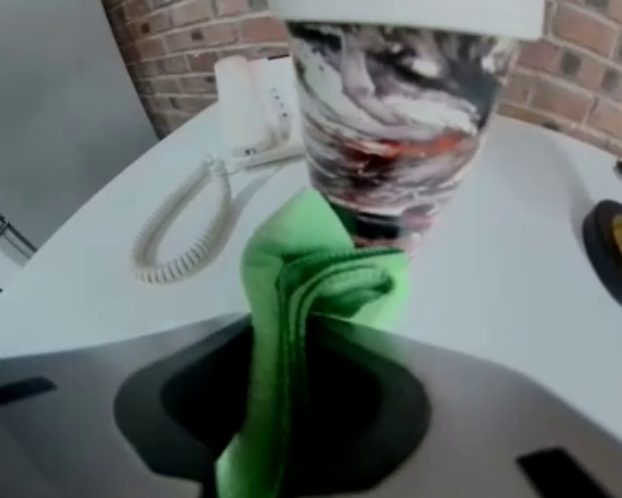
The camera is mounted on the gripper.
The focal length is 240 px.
Question: Compute the norm of the vector from pixel (104, 73) to pixel (117, 109). Give it in cm.
Answer: 10.5 cm.

Question: Guess how far pixel (118, 37) is from the lens. Give it in cm.
Answer: 42.0 cm.

Question: In this picture, how far from the camera is pixel (411, 107) in cm?
Answer: 5.4 cm.

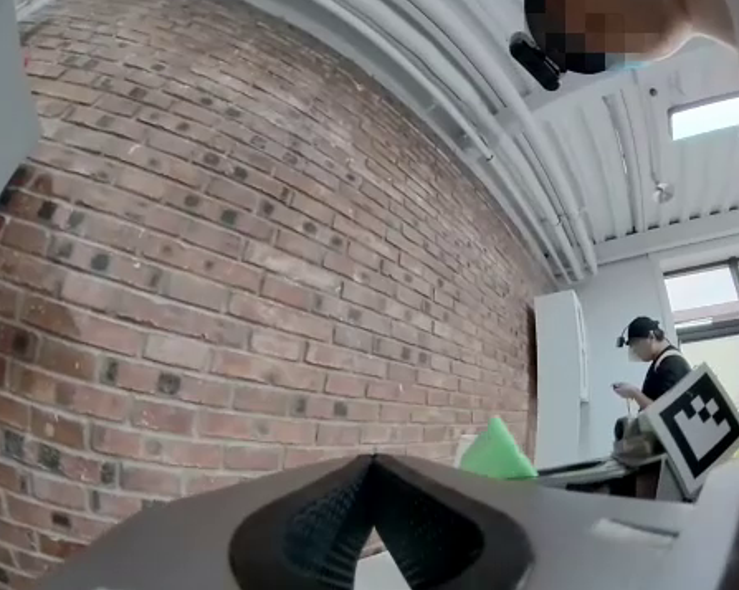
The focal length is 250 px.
Question: Compute the norm of the vector from pixel (562, 374) to pixel (490, 195). Give it in cm.
Answer: 127.6 cm.

Question: Guess how far pixel (567, 218) is from the lens. Give it in cm.
Answer: 201.5 cm.

Question: In this picture, how far from the camera is pixel (316, 129) in cm?
Answer: 73.3 cm.

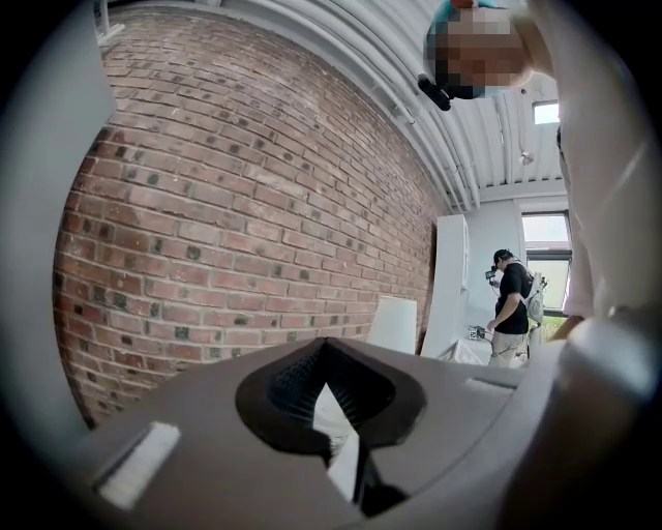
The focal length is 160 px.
Question: Compute the norm of the vector from pixel (399, 335) to pixel (287, 334). Give it in cm.
Answer: 38.4 cm.

Question: Guess how far pixel (414, 218) is from the lens. Give it in cm.
Answer: 118.9 cm.

Question: In this picture, how far from the camera is pixel (287, 334) in cm?
Answer: 53.2 cm.

